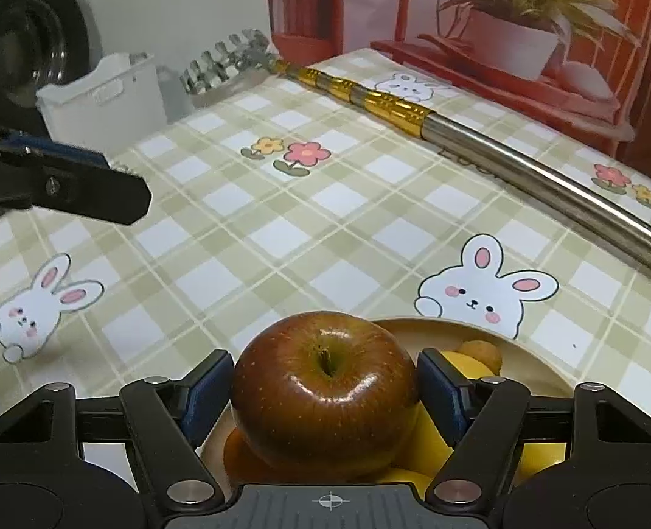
Comparing the red-brown apple near (324,395) with the white bin near (102,100), the object at greater depth is the white bin.
Comparing how far the point at (435,334) and the point at (269,110) are from the camera, the nearer is the point at (435,334).
The point at (225,44) has a depth from the camera of 653mm.
The vector from the red-brown apple near (324,395) to the point at (54,131) has a length of 1141mm.
Relative to the point at (198,337), the point at (231,260) is further back by 46mm.
In this image, the depth of the point at (54,131) is roughly 960mm.
